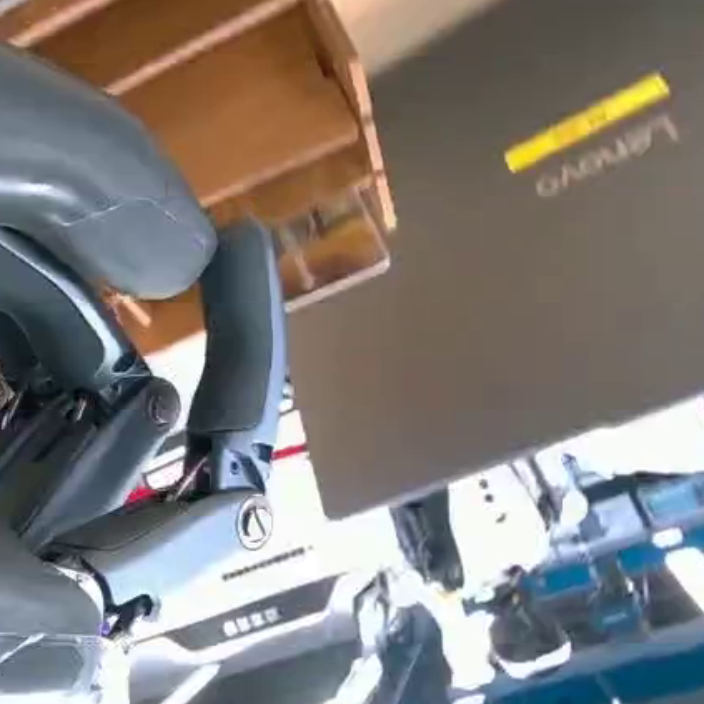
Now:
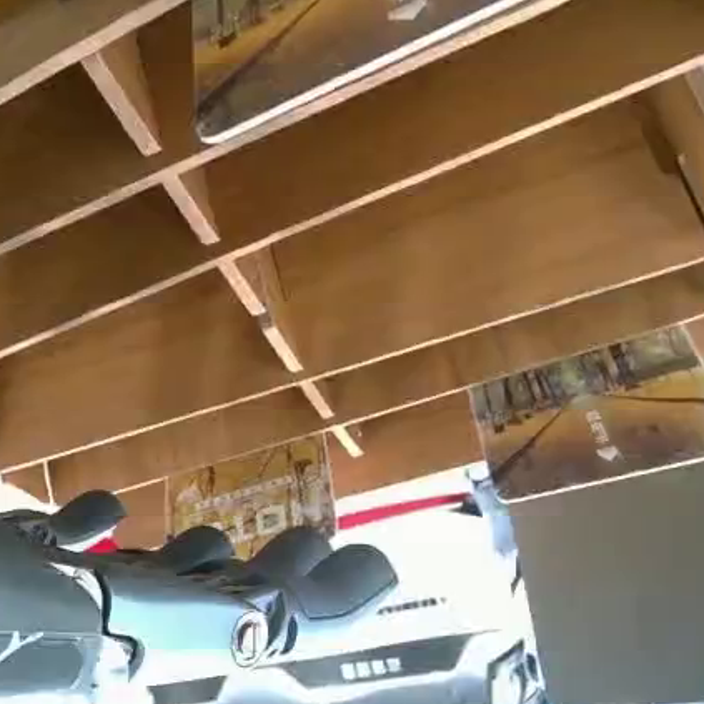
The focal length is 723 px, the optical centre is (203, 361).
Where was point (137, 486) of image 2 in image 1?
out of view
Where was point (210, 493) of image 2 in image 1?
hidden
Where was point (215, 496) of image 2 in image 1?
hidden
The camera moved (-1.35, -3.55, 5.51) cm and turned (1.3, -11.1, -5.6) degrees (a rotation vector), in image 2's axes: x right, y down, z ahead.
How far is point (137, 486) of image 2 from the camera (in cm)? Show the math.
Same point in image 1: out of view, so can't triangulate
Estimated depth ≈ 22.9 cm
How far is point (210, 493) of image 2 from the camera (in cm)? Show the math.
Same point in image 1: hidden, so can't triangulate
Estimated depth ≈ 21.2 cm
